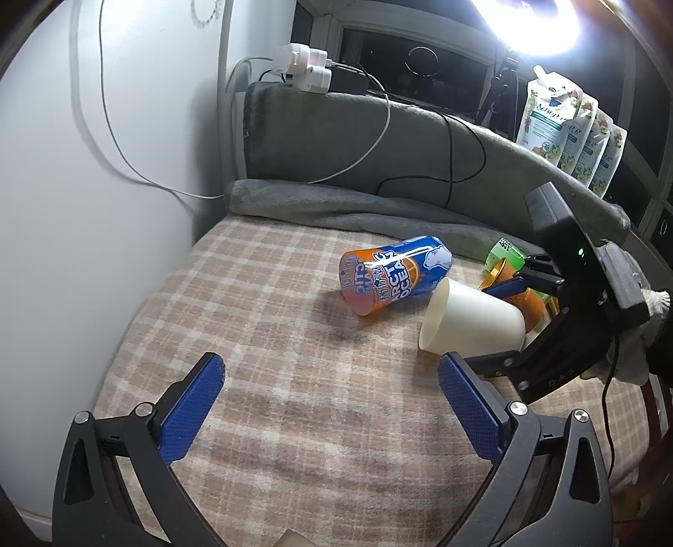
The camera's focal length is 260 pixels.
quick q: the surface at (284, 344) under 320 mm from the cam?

yes

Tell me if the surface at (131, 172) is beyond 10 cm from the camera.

yes

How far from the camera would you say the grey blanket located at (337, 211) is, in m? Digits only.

0.366

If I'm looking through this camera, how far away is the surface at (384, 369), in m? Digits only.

0.222

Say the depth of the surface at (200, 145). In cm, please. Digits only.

32.6

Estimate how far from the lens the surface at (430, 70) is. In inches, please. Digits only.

30.4

